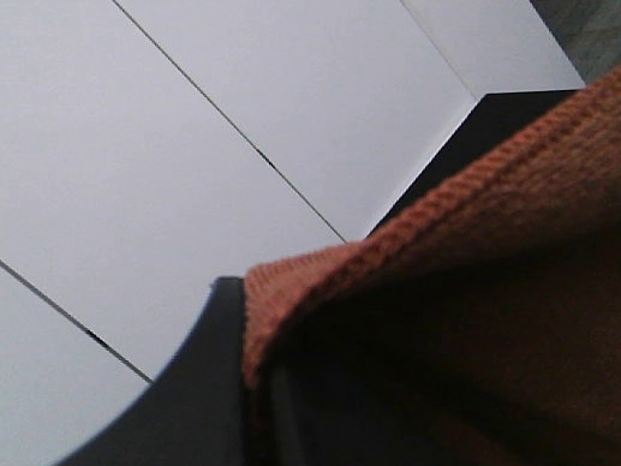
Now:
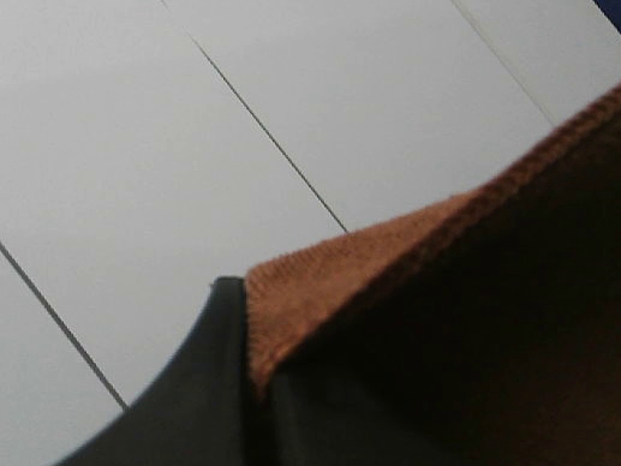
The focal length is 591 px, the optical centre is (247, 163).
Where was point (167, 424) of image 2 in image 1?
on the gripper
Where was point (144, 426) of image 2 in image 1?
on the gripper
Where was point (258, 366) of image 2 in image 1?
on the gripper
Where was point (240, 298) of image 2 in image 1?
on the gripper
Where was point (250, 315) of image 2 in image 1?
on the gripper
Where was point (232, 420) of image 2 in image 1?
on the gripper
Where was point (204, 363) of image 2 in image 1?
on the gripper
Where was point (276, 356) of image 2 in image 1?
on the gripper
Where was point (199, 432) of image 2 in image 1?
on the gripper
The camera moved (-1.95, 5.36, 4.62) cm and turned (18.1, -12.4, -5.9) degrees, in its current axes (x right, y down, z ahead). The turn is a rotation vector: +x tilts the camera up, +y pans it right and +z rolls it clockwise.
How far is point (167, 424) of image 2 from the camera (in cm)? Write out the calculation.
In image 1: it moves with the camera, so can't triangulate
Depth by eye: about 6.9 cm
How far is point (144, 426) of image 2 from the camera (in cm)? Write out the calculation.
In image 1: it moves with the camera, so can't triangulate
Depth by eye: about 6.8 cm
